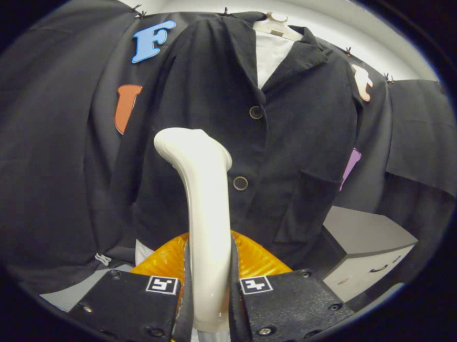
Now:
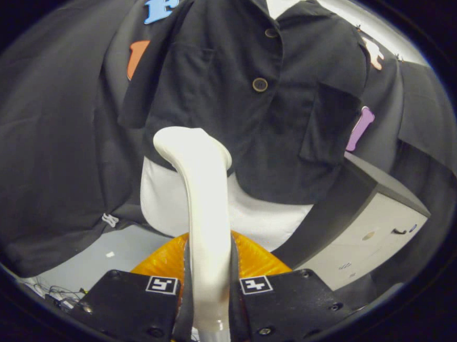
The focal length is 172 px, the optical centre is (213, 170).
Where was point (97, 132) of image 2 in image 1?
[87, 180]
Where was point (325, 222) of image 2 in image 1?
hidden
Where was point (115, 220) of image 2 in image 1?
[108, 259]
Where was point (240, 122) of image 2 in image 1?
hidden
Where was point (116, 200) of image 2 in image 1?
[108, 243]
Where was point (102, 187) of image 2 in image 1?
[94, 231]
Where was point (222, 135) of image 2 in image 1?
hidden
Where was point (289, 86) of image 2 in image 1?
[269, 182]
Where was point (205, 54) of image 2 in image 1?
hidden
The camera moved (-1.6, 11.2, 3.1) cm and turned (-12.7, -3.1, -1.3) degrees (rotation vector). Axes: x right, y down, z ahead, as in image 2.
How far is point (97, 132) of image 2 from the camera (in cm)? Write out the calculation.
Same point in image 1: (87, 180)
Lens distortion: too large to triangulate
Depth by eye ≈ 75.6 cm
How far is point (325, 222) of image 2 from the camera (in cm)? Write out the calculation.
Same point in image 1: hidden, so can't triangulate
Depth by eye ≈ 27.4 cm
